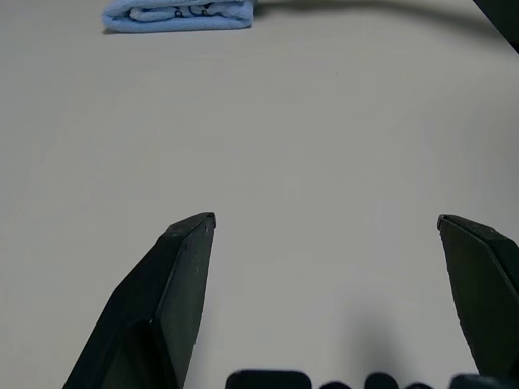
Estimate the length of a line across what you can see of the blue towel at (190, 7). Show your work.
Real span ≈ 17.5 cm
Opposite edges: (103, 11), (254, 5)
Span in the image = √((254 - 103)² + (11 - 5)²) = 151 px
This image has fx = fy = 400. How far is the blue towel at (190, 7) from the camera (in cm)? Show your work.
Distance from the camera = focal length × real span / span in the image = 400 × 17.5 / 151 = 46.4 cm
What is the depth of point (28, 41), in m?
0.461
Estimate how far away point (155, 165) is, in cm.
27.1
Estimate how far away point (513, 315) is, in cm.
8.2
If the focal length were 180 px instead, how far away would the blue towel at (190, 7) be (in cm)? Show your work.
Distance from the camera = focal length × real span / span in the image = 180 × 17.5 / 151 = 20.9 cm
